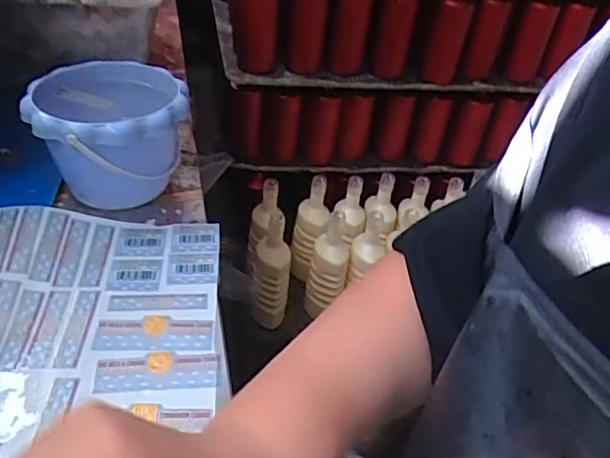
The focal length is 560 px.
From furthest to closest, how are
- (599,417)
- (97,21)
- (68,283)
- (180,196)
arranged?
(97,21) → (180,196) → (68,283) → (599,417)

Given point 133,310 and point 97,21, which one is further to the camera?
point 97,21

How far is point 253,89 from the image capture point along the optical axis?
1.22 metres

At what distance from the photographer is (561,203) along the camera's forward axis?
227mm

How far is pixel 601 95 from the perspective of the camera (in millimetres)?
227

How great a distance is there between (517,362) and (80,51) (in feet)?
2.31

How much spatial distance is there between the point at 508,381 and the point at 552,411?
0.02m

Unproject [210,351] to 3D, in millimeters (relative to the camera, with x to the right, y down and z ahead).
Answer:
(-76, 98, 445)

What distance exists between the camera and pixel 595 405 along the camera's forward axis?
19.1 cm

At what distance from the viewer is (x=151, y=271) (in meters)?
0.51

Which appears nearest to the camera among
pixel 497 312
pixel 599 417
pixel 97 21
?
pixel 599 417

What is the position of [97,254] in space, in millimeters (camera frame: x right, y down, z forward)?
(-197, 24, 522)

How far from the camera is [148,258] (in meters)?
0.53

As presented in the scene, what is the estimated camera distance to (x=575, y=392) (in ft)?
0.65

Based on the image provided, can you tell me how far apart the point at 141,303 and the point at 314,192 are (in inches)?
30.96

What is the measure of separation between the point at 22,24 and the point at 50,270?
37.3 cm

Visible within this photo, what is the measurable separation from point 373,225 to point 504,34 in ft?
1.78

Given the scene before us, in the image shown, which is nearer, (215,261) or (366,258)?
(215,261)

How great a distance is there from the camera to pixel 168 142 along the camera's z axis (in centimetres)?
54.4

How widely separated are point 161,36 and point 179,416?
77.7 centimetres

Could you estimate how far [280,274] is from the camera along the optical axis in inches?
44.69

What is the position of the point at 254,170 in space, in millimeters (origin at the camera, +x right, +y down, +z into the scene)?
(-119, -139, 1316)

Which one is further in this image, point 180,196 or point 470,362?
point 180,196
